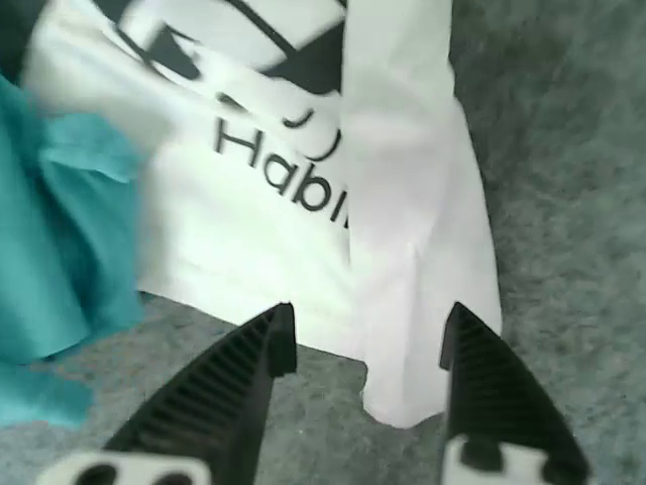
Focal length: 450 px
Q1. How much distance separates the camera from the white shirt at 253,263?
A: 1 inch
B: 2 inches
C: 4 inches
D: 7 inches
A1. D

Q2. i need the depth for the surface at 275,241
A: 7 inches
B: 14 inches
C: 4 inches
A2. A

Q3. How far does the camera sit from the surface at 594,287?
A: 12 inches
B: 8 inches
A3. B

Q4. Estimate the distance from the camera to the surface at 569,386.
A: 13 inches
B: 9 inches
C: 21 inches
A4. B

